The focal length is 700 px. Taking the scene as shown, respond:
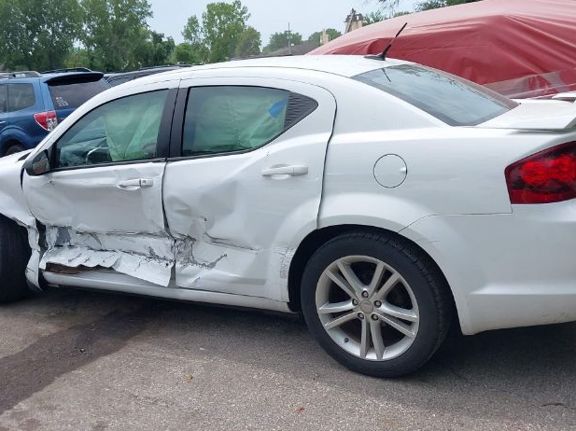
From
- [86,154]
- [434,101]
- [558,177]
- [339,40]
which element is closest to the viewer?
[558,177]

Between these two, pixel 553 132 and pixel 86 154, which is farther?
pixel 86 154

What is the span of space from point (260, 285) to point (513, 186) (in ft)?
4.68

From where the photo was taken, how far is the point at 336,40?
7.87m

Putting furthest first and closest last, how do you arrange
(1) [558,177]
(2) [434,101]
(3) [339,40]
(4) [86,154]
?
(3) [339,40] → (4) [86,154] → (2) [434,101] → (1) [558,177]

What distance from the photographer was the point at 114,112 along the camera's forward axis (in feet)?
14.5

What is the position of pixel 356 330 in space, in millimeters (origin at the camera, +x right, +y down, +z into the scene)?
(354, 599, 3638)

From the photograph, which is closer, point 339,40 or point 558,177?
point 558,177

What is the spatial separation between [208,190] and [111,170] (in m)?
0.80

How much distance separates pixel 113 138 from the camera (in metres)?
4.39

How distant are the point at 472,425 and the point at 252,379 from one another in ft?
3.76

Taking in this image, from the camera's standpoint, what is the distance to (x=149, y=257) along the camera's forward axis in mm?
4222

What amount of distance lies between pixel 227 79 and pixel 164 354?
5.31ft

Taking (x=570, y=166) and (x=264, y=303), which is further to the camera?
(x=264, y=303)

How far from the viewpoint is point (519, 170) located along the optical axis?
9.89ft

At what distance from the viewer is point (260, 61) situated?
4226 mm

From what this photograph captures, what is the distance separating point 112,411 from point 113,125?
1.86 meters

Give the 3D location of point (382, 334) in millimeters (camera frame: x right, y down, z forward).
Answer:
(476, 601, 3538)

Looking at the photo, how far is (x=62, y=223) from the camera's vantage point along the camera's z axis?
4.59 m

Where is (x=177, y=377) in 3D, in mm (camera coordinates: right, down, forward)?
(-585, 858, 3697)

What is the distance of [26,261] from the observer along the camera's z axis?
4918 millimetres

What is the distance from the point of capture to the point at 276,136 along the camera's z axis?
3692 mm

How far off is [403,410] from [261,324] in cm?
136
